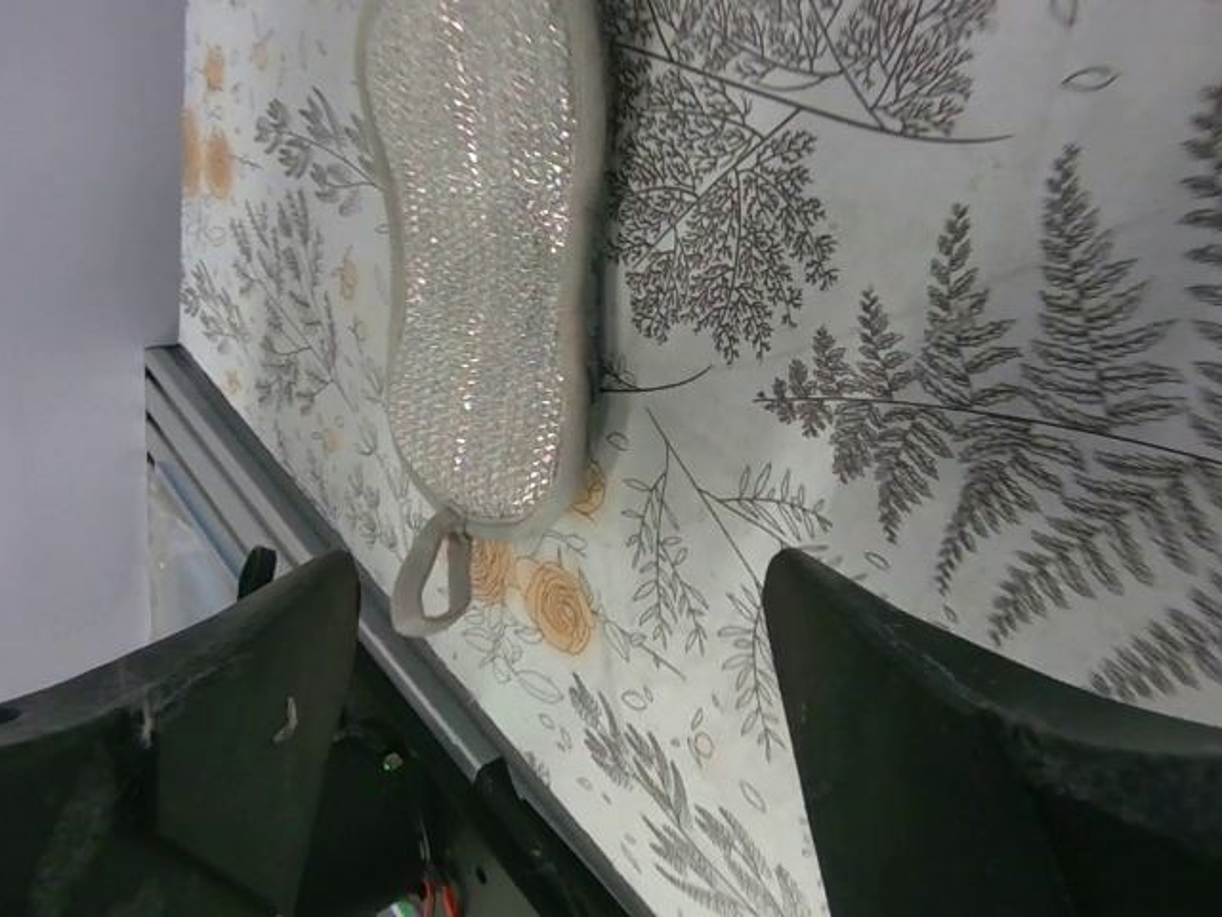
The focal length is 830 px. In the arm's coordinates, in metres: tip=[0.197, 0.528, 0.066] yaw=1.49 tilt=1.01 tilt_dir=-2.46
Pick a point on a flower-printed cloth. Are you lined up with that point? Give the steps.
Flower-printed cloth: pixel (988, 247)
Spot straight below the gripper: (740, 515)
Gap right in the image ≈ 0.049 m
Gap up in the image ≈ 0.055 m
Image right, in the arm's axes = (cos(yaw), sin(yaw)) = (cos(1.49), sin(1.49)) = (0.081, 0.997)
Image up, in the arm's axes = (-sin(yaw), cos(yaw)) = (-0.997, 0.081)
Move = gap right × image right + gap up × image up = 0.049 × (0.081, 0.997) + 0.055 × (-0.997, 0.081) = (-0.051, 0.053) m
Target = tip + move = (0.197, 0.528) + (-0.051, 0.053) = (0.146, 0.581) m
Length of the move = √((-0.051)² + 0.053²) = 0.074 m
Lined up (within 0.02 m)? 0.074 ≥ 0.02, so no
